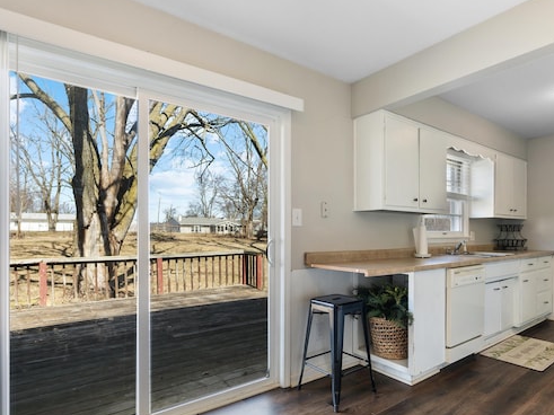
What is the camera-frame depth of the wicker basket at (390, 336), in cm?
266.6
